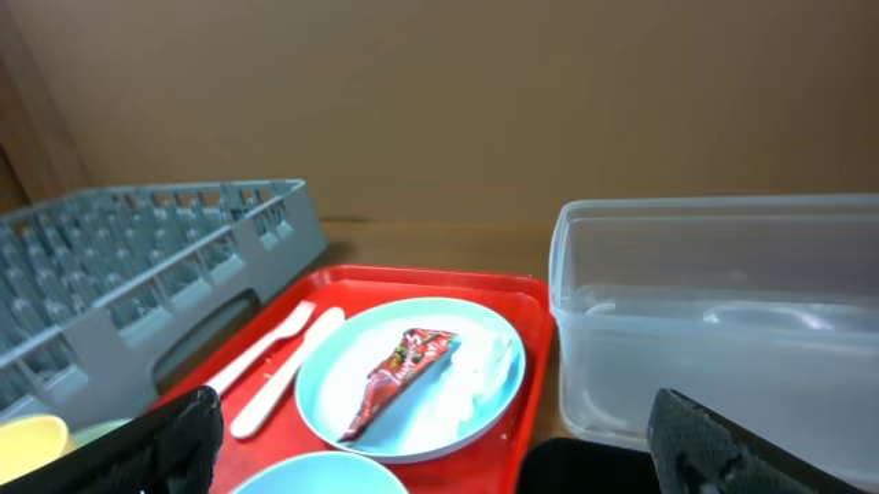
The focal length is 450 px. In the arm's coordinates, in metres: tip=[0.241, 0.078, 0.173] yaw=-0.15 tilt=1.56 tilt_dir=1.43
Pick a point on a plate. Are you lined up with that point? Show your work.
Plate: pixel (404, 438)
Where the gripper would land, going straight down: below the image
Offset right in the image ≈ -0.049 m
Offset up in the image ≈ 0.153 m
Image right, in the arm's axes = (cos(yaw), sin(yaw)) = (cos(-0.15), sin(-0.15)) = (0.989, -0.149)
Image up, in the arm's axes = (-sin(yaw), cos(yaw)) = (0.149, 0.989)
Move = offset right × image right + offset up × image up = -0.049 × (0.989, -0.149) + 0.153 × (0.149, 0.989) = (-0.026, 0.159) m
New position = tip + move = (0.241, 0.078) + (-0.026, 0.159) = (0.215, 0.237) m
Distance to move = √((-0.026)² + 0.159²) = 0.161 m
Lined up (within 0.02 m)? 0.161 ≥ 0.02, so no
